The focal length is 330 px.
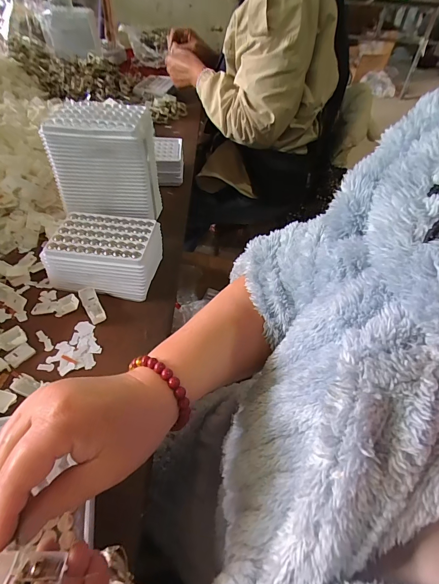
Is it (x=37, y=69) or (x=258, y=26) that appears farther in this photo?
(x=37, y=69)

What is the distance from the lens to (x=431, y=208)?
160 millimetres

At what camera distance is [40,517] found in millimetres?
185

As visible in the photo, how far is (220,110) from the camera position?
0.80 metres

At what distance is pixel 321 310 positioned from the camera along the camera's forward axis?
236 mm

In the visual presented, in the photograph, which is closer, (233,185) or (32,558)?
(32,558)

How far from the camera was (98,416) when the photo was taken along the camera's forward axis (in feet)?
0.62

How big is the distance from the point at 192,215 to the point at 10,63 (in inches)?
26.43

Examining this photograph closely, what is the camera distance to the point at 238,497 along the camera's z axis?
24.9 cm

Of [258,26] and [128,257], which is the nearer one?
[128,257]

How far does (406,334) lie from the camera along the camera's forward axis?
14.2 cm

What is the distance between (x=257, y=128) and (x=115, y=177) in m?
0.45

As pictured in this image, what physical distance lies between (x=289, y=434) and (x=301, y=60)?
0.82 m

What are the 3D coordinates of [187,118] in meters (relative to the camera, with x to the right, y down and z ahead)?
(-0.086, -0.465, 0.886)

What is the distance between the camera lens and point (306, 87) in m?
0.78

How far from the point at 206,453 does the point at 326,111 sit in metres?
0.91

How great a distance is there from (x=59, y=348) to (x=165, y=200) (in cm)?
34.0

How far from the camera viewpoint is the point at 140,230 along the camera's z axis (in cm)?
44.1

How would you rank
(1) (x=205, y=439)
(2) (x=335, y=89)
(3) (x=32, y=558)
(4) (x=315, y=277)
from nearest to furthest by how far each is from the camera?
(3) (x=32, y=558)
(4) (x=315, y=277)
(1) (x=205, y=439)
(2) (x=335, y=89)

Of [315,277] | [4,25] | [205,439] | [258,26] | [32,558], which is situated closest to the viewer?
[32,558]

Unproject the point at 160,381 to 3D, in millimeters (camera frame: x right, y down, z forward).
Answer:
(-41, 63, 231)

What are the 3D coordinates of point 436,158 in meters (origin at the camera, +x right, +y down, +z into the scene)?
(0.109, -0.067, 0.165)

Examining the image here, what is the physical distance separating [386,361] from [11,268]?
46.3 centimetres
